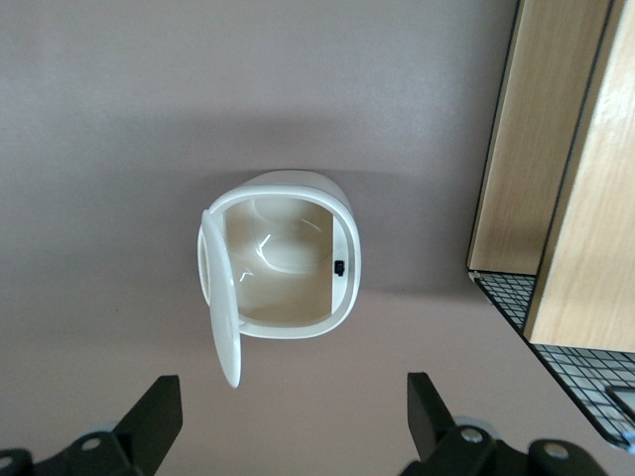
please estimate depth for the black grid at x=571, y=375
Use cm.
26.1 cm.
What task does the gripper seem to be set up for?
Possibly handling the bin or its lid
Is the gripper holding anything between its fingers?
No, nothing is held
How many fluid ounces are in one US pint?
One US pint contains 16 US fluid ounces.
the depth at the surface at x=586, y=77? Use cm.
35.9 cm.
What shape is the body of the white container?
It is rounded, roughly like a cylinder.
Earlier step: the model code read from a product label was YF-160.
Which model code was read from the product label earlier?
YF-160
